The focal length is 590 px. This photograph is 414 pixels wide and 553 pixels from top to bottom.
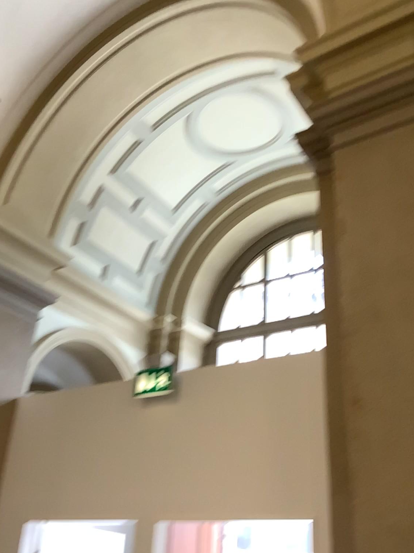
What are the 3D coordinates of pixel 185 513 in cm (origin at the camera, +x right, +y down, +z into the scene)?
(-15, 168, 414)

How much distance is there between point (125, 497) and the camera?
449 centimetres

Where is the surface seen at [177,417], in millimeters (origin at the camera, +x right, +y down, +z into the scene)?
(-230, 1088, 4524)

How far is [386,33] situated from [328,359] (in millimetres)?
2039

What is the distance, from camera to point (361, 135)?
3404 mm

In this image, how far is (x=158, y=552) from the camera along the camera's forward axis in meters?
4.16

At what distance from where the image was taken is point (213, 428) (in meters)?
4.30

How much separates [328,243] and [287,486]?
1.62 meters

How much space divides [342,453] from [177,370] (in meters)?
2.08

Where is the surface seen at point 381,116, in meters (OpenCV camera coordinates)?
(1.00, -0.92, 3.37)

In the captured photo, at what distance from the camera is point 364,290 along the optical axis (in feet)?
9.85

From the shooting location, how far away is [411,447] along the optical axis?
8.28ft

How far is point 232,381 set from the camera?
4385 mm

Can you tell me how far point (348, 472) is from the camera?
2774mm

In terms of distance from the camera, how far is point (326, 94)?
3.65m

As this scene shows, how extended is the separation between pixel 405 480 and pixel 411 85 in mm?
2138
